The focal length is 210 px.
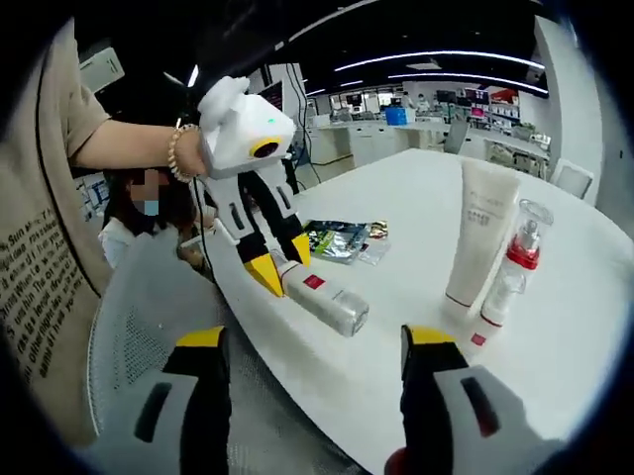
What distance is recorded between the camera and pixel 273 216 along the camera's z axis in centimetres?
21.2

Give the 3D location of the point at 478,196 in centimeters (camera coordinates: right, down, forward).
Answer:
(14.6, -3.6, 14.0)

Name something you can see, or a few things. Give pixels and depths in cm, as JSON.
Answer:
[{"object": "upright tube", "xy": [478, 233], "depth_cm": 15.1}]

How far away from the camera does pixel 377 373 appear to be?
0.182 m

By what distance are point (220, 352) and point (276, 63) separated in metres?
5.485

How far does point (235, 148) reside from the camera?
0.455 ft

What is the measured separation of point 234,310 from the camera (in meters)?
0.299

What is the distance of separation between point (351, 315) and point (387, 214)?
35.7 centimetres

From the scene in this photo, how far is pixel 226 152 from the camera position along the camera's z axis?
140mm

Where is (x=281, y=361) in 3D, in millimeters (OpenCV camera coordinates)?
(-40, 150, 216)

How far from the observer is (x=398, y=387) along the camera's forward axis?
0.530ft

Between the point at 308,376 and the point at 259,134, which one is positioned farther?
the point at 308,376

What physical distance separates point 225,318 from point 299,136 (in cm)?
382.5

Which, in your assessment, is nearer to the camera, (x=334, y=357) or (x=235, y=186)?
(x=235, y=186)

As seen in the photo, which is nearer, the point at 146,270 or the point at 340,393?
the point at 340,393

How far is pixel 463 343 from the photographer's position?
0.175 metres

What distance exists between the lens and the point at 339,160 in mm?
3595

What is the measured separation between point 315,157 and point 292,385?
3741mm
